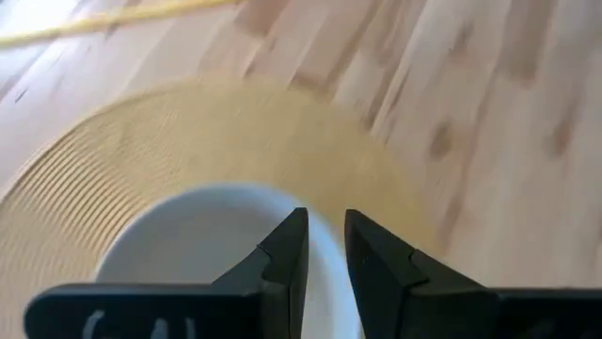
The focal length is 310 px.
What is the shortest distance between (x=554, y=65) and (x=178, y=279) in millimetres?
468

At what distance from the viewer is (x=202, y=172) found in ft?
0.936

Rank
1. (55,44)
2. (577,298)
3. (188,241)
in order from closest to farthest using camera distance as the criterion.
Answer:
(577,298) < (188,241) < (55,44)

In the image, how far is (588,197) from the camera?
0.310 meters

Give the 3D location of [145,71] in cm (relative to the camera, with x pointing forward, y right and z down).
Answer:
(31.7, -16.5, -10.6)

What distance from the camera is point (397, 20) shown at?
36.5 cm

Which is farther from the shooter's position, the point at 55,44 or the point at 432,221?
the point at 55,44

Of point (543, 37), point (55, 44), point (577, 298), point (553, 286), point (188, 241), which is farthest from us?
point (543, 37)

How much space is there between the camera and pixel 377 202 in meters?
0.289

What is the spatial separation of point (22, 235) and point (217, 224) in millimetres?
179

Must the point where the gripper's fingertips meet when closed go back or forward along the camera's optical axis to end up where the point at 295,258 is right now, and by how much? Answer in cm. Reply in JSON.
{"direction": "back", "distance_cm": 4.1}

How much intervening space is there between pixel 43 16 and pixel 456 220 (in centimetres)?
48.2

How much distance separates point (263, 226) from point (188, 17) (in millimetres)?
262

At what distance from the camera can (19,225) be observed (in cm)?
25.9

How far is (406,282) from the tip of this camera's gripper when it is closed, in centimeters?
5.0

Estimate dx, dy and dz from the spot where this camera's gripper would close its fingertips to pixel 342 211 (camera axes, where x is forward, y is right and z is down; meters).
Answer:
(0.174, 0.027, 0.017)

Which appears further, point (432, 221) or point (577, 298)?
point (432, 221)

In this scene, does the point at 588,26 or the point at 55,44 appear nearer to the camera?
the point at 55,44

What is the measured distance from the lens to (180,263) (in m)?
0.225

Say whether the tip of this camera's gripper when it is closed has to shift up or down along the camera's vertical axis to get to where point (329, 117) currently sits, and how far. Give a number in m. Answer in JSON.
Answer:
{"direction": "up", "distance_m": 0.076}

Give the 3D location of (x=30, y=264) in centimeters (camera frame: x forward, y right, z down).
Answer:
(25.0, -22.6, 7.6)

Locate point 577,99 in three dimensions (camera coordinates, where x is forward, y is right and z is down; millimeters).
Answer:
(349, 317, -85)

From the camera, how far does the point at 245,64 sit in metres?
0.328

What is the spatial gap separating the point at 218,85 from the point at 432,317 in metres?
0.310

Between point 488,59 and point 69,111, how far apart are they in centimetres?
45.9

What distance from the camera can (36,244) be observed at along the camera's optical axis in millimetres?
255

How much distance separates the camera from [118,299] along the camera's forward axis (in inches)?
1.34
